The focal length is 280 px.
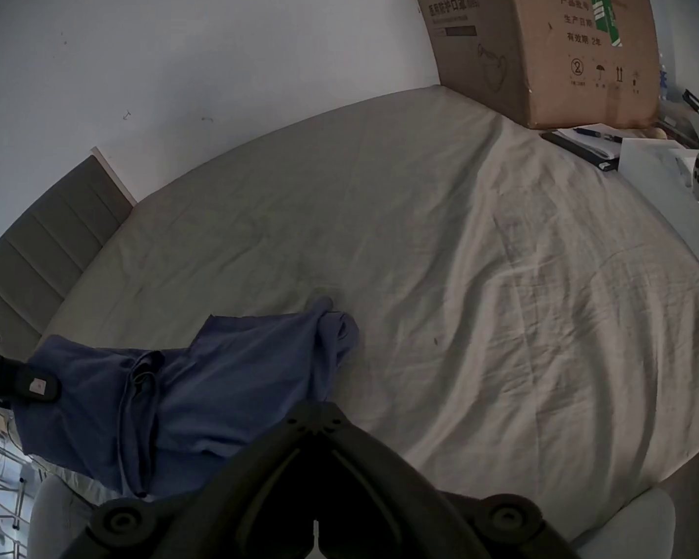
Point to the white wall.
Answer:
[147,37]

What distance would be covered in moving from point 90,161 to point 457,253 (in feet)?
4.814

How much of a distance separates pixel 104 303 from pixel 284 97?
922mm

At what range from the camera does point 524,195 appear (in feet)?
1.069

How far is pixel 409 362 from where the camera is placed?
22.4cm

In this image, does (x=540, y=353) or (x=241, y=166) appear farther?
(x=241, y=166)

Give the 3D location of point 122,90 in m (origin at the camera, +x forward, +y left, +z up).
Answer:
(0.718, 0.909, 0.818)

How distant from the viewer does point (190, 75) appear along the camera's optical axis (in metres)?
0.767

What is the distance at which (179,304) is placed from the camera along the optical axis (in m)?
0.364

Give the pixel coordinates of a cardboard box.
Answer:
(540, 17)

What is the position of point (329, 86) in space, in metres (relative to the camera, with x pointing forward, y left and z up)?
(0.884, 0.053, 0.721)

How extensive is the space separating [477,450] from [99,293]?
2.623 feet

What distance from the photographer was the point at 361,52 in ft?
2.624

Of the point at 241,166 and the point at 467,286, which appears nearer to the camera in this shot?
the point at 467,286

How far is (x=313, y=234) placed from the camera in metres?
0.384

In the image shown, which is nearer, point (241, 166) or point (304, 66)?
point (241, 166)

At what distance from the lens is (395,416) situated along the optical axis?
196 millimetres

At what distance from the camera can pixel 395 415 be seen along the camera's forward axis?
196 millimetres

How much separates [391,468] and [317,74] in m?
1.129
